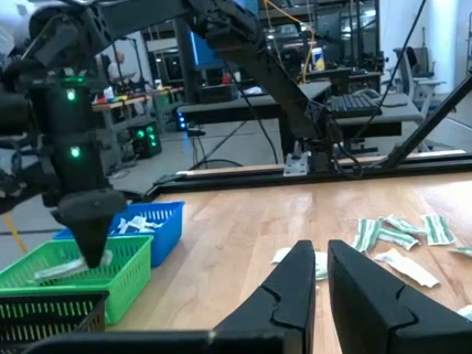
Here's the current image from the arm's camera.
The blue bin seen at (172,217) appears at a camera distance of 51.8 cm.
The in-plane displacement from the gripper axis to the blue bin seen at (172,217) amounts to 17.4 cm to the left and 15.9 cm down.
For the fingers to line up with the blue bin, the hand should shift 17.4 cm to the left.
